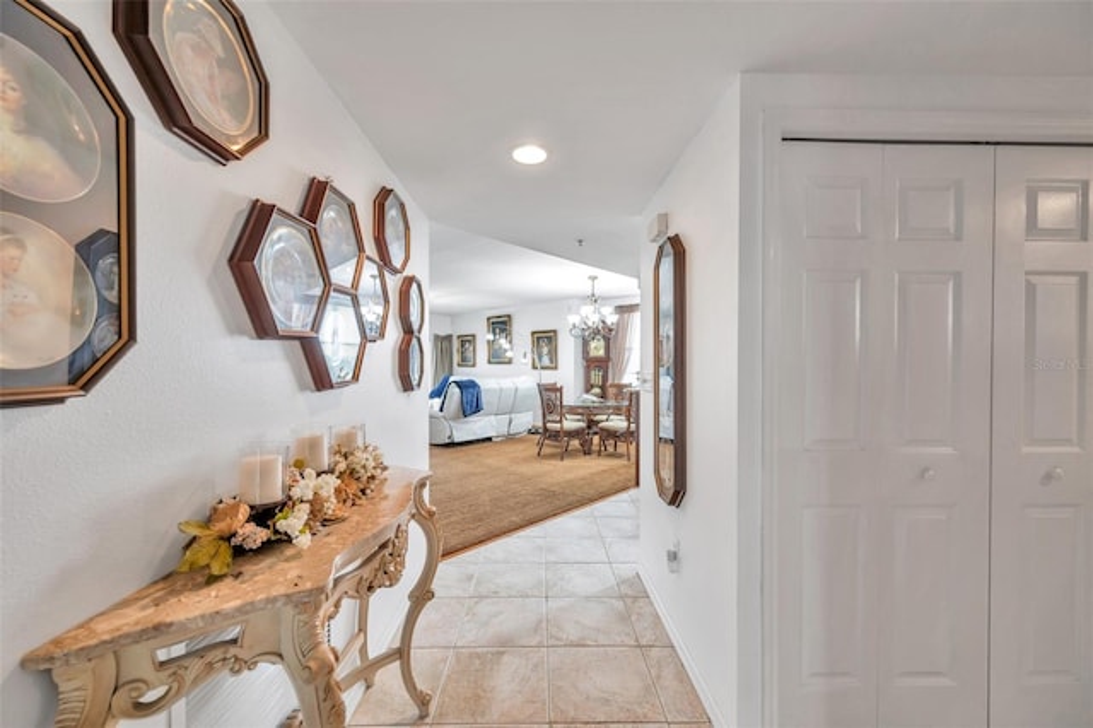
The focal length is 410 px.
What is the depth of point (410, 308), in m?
2.080
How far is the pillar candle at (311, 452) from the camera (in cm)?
116.0
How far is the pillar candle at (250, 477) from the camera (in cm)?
92.1
